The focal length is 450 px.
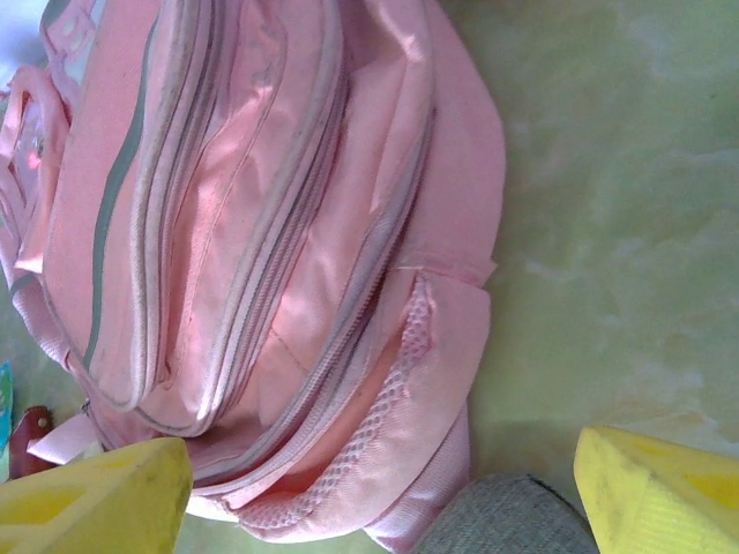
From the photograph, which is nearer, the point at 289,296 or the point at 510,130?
the point at 289,296

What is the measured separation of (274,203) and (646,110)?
0.479 feet

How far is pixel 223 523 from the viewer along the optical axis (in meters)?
0.257

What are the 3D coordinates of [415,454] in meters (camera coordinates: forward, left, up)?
(0.163, -0.015, -0.064)

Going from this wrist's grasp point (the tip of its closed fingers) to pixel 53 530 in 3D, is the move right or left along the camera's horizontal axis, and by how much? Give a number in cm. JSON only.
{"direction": "left", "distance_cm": 4.5}

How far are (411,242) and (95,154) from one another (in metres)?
0.182

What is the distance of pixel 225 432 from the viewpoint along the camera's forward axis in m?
0.204

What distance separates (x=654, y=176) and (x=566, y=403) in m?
0.091

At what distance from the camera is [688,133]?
162mm

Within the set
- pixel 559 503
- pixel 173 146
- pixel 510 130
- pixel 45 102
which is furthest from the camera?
pixel 45 102

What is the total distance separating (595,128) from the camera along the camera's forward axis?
18.0 cm

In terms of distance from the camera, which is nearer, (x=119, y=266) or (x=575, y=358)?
(x=575, y=358)

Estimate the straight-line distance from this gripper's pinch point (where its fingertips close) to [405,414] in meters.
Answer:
0.064

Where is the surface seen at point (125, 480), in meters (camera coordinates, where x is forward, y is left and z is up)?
(0.073, 0.040, -0.033)

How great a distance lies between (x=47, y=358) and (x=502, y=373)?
41.8 centimetres

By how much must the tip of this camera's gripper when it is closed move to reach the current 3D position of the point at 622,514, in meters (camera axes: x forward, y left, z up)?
(-0.016, -0.042, -0.004)

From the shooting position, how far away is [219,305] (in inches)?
7.09

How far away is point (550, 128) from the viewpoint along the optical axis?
19.0cm

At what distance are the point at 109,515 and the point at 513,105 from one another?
20.3 centimetres

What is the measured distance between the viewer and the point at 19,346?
17.62 inches

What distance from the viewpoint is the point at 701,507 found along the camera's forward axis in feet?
0.198

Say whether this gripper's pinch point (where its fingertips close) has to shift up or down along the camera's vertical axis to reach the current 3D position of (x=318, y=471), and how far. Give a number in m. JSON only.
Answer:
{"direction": "down", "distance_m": 0.038}

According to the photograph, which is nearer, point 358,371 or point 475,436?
point 358,371

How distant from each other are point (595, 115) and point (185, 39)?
0.162 meters

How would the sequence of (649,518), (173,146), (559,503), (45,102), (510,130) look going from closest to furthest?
(649,518), (559,503), (173,146), (510,130), (45,102)

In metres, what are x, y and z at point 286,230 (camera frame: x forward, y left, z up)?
(0.170, 0.032, 0.018)

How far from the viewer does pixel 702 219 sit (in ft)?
0.511
